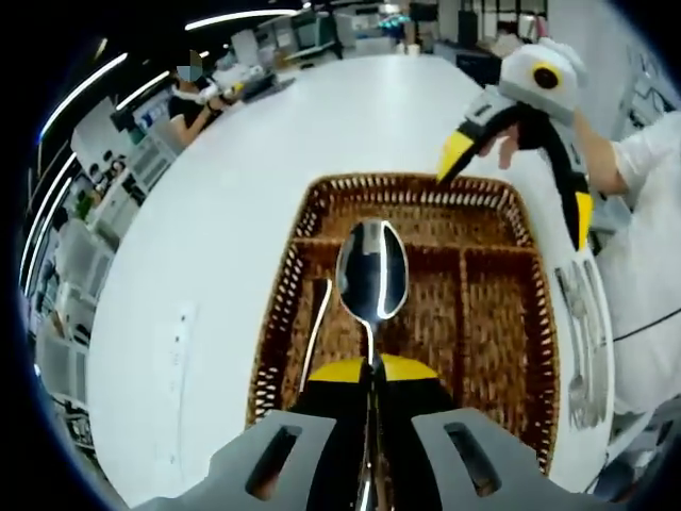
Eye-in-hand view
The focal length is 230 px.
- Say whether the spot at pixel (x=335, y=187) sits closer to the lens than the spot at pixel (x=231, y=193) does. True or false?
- True
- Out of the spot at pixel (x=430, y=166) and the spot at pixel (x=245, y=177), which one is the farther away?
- The spot at pixel (x=245, y=177)
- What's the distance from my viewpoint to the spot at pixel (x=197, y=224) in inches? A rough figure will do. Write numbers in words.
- Thirteen inches
